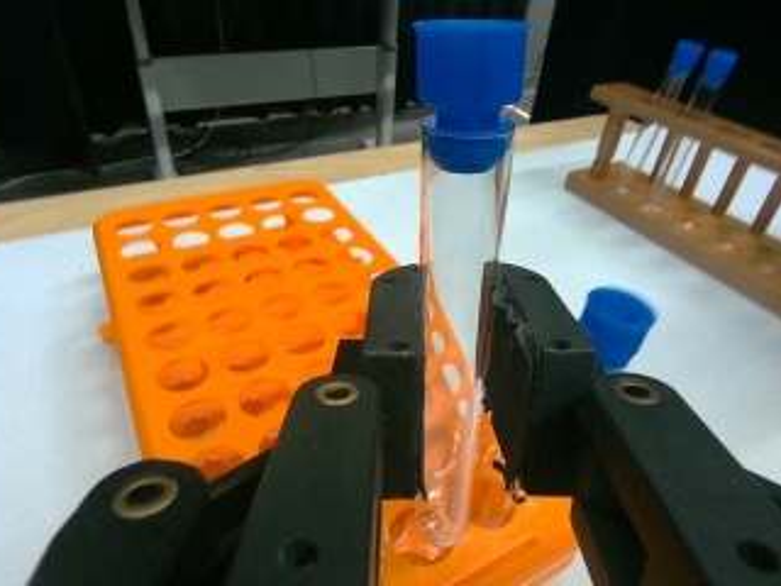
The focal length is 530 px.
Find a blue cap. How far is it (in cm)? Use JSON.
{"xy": [472, 52], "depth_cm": 5.9}
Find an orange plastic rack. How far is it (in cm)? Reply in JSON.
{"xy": [242, 267], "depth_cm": 24.4}
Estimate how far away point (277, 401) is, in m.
0.185
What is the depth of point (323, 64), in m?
1.712
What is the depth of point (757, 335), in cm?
31.2
